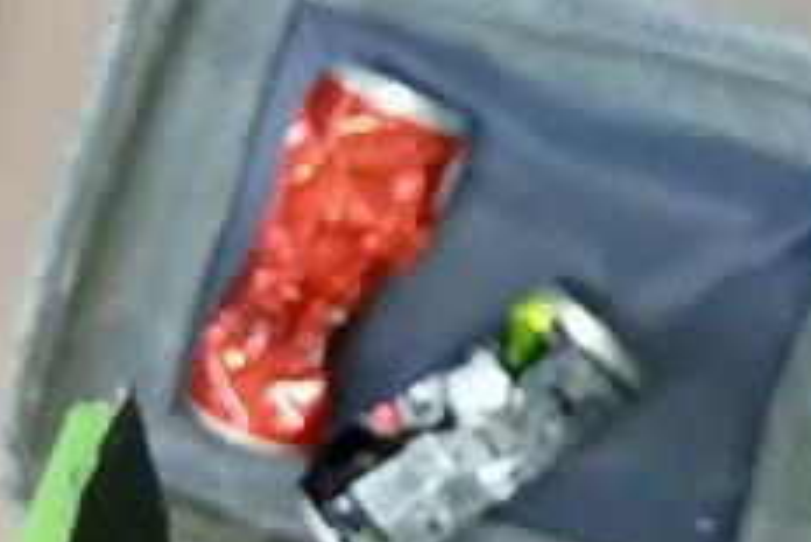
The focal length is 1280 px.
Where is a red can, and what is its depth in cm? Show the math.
Position in the image: (375, 148)
Endpoints: (249, 442), (400, 85)
Apparent span = √((400 - 249)² + (442 - 85)²) = 388 px
Actual span ≈ 12.6 cm
Distance from the camera = focal length × actual span / apparent span = 1280 × 12.6 / 388 = 41.6 cm
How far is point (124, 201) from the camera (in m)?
0.433
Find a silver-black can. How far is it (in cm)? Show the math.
Position in the image: (438, 456)
Endpoints: (322, 539), (610, 330)
Apparent span = √((610 - 322)² + (539 - 330)²) = 356 px
Actual span ≈ 11.6 cm
Distance from the camera = focal length × actual span / apparent span = 1280 × 11.6 / 356 = 41.7 cm
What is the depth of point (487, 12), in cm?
40.4
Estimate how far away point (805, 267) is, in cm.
43.1
